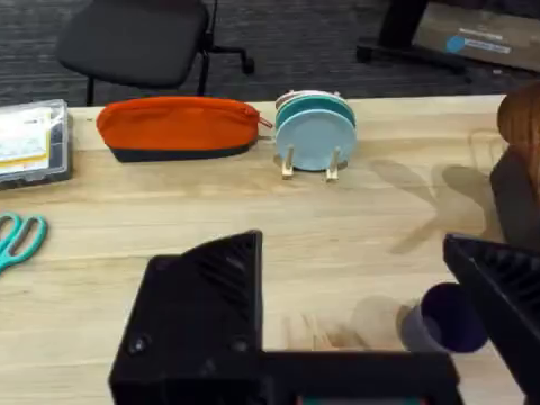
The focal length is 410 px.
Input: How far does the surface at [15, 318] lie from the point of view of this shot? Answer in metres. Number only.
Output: 0.522
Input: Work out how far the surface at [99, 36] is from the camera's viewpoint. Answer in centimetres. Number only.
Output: 128.1
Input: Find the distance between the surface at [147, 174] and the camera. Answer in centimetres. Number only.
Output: 62.7
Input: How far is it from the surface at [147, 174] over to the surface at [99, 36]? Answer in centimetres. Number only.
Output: 88.0
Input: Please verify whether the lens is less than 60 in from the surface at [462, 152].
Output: yes
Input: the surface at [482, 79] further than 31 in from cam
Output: yes
